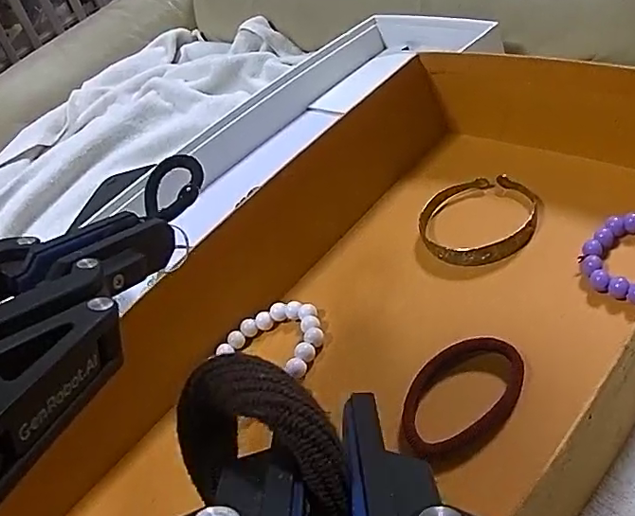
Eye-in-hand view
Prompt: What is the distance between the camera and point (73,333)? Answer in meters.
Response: 0.135 m

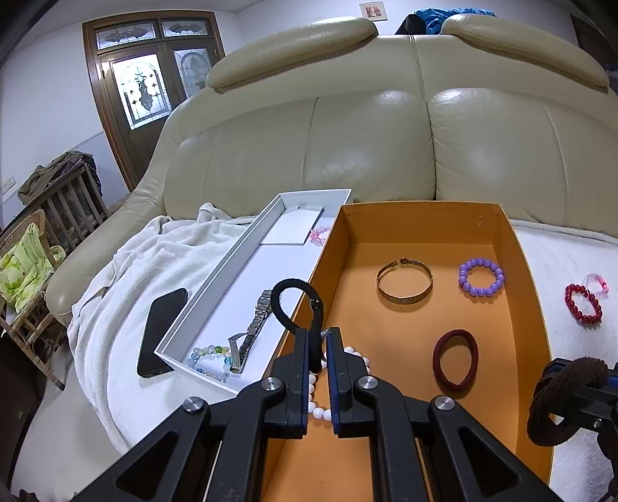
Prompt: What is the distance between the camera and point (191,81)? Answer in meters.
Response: 2.547 m

